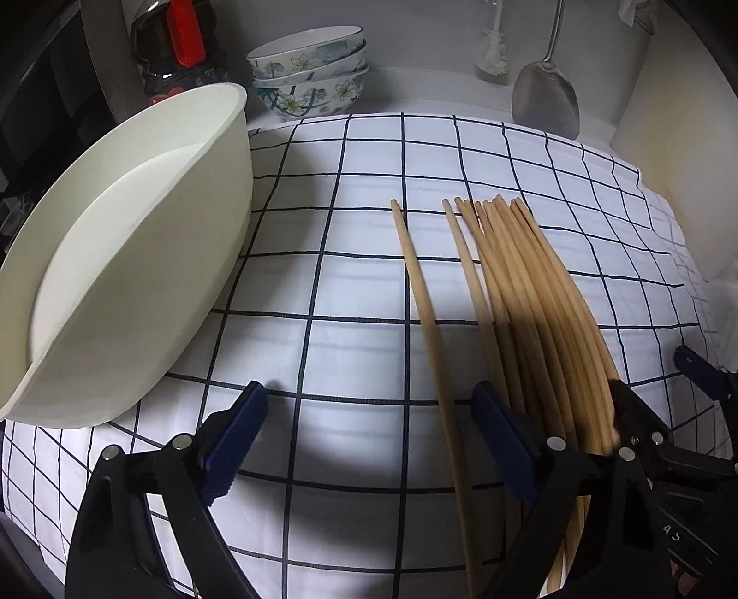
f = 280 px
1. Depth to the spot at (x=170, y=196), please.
7.0 centimeters or so.
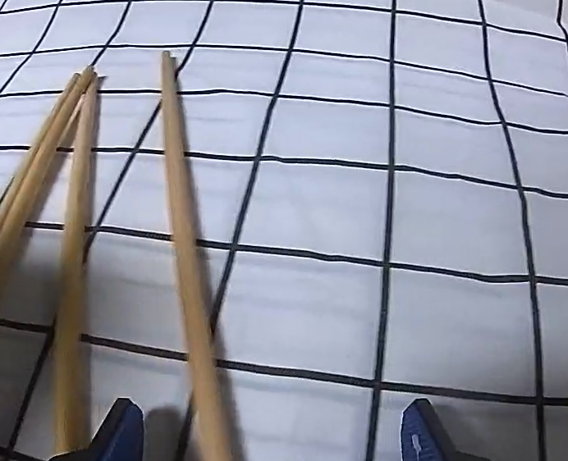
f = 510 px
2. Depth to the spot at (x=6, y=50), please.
24.7 centimeters or so.
